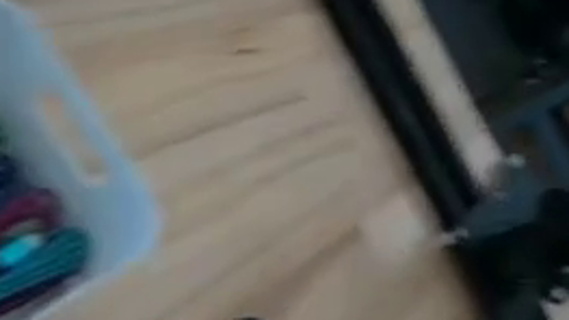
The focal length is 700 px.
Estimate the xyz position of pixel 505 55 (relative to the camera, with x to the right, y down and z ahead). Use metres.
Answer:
(1.007, -0.473, 3.195)

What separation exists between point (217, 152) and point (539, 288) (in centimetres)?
34.5

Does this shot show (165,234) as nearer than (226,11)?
Yes

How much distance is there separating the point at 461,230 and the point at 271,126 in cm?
23.2

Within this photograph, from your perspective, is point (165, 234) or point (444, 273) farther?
point (444, 273)

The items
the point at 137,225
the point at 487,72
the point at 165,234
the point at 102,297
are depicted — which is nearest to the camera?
the point at 137,225

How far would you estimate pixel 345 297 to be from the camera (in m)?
0.540

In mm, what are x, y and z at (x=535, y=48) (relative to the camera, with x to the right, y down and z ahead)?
(1176, -517, 3275)

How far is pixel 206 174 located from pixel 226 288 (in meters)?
0.083

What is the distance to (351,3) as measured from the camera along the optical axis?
70.0cm

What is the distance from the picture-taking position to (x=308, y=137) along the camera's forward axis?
0.591m

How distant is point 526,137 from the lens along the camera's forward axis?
8.198 ft

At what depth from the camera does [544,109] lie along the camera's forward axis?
2412 mm

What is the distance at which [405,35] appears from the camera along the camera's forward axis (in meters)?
0.763

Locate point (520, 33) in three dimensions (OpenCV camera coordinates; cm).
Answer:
(111.5, -59.2, 331.5)

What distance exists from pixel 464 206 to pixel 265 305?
0.939 feet

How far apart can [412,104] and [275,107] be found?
0.180 m

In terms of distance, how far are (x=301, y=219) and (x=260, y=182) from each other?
0.044 meters

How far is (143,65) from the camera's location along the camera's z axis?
1.629ft

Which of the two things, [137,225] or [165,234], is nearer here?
[137,225]

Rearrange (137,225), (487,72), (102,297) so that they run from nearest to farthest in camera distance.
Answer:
(137,225) → (102,297) → (487,72)

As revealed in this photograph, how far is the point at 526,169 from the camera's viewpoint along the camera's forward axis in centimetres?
78.7

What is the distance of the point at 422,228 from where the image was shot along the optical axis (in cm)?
65.2
